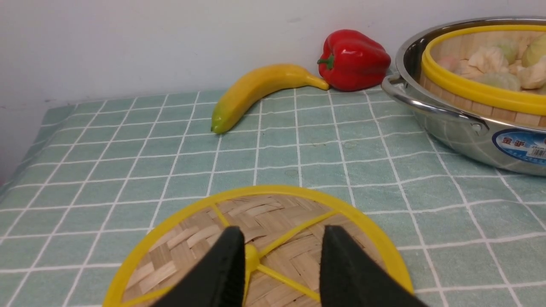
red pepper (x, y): 352,59
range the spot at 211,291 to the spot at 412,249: 26.3 centimeters
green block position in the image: green block not visible
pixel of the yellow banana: 260,92
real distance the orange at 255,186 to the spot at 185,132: not in view
